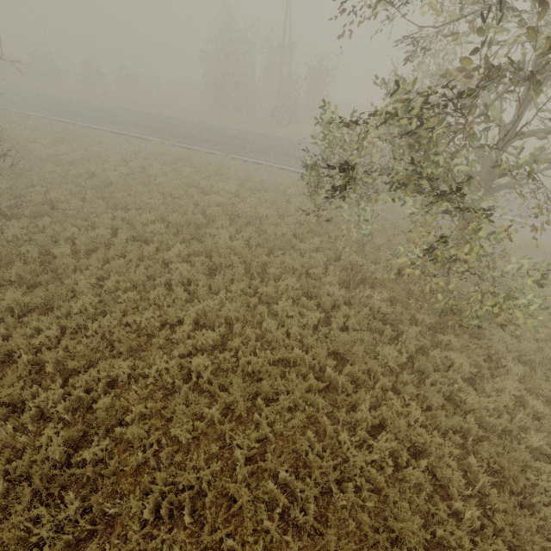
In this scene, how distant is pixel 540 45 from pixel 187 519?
8727 mm

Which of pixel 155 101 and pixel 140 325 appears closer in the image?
pixel 140 325

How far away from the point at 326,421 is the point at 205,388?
8.37 feet

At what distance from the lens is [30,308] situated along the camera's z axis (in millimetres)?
7004

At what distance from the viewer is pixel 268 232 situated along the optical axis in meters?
10.0

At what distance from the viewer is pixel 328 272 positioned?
27.7ft

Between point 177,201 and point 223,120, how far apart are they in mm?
18478

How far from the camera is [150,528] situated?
413 centimetres

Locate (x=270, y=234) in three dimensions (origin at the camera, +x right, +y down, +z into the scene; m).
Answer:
(-0.18, -1.52, 10.24)

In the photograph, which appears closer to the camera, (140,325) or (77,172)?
(140,325)

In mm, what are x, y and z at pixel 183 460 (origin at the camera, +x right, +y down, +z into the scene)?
(-1608, 3239, 4832)

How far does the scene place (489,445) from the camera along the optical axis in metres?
5.13

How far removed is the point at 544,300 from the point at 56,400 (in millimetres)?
8852

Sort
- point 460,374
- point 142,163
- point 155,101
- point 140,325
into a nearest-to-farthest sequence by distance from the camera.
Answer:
1. point 460,374
2. point 140,325
3. point 142,163
4. point 155,101

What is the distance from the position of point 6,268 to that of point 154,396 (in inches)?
246

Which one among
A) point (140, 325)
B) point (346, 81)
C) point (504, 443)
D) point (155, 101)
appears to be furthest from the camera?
point (346, 81)

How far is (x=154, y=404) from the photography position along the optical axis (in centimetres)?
538

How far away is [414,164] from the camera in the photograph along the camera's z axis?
15.4 feet

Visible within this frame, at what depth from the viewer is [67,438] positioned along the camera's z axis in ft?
15.5
